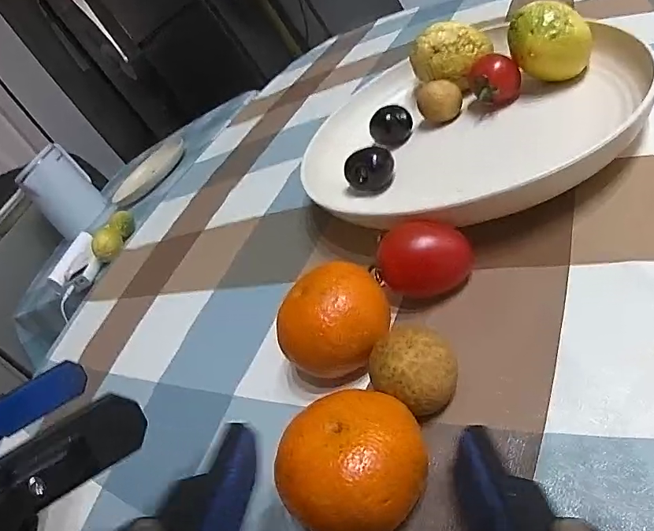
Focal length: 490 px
**What is the depth value of the wide cream plate at column 608, row 145? Give it in meters. Format: JSON**
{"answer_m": 0.161}

**Am I right that the small round tan fruit at column 412, row 368 is closer to the camera than the surface at column 509, row 506, or not? Format: JSON**
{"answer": false}

**Taking the surface at column 129, row 429 as the reference, how far behind it is the red tomato at column 425, row 257 in depth? Give it in meters. Format: JSON**
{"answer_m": 0.053}

**Range to the surface at column 18, row 291? Give it in meters. Format: JSON**
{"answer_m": 1.202}

**Q: distance between the small round tan fruit at column 412, row 368 and the wide cream plate at column 608, row 145? Give it in meters. Format: JSON**
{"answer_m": 0.116}

**Need depth of the surface at column 265, row 248 from the camera. Give it in meters. Format: JSON**
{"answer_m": 0.292}

